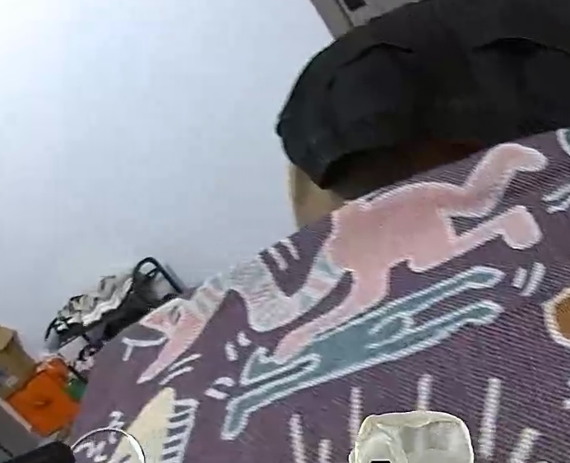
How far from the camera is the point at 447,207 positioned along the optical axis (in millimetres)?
426

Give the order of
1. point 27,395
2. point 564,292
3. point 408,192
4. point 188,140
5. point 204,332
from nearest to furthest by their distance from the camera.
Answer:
point 564,292, point 408,192, point 204,332, point 188,140, point 27,395

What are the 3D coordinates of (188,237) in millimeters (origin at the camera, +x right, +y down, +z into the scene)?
(-378, 14, 1984)

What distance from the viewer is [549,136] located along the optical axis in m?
0.404

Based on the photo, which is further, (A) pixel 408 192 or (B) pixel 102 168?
(B) pixel 102 168

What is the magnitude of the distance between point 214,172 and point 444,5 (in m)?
1.310

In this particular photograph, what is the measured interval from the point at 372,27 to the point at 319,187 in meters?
0.248

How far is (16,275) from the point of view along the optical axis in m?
2.173

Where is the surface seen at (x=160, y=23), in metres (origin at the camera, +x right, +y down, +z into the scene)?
(-0.434, -0.729, 1.611)

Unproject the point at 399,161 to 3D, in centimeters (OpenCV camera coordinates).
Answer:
(14.3, -9.3, 63.8)

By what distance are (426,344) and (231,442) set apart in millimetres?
160

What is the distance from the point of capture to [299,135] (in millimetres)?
676

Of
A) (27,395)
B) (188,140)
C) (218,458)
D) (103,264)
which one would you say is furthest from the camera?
(27,395)

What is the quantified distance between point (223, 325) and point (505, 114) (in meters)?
0.395

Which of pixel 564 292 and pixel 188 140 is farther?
pixel 188 140

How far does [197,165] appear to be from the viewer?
1.844m

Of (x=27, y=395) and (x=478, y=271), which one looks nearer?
(x=478, y=271)

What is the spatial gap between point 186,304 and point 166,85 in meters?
1.339

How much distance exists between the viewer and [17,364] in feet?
7.620

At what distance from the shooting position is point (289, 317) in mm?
453

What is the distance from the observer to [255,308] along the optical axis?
503 mm

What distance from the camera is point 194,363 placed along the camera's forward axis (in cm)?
48.5

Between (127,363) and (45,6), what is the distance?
5.254 ft
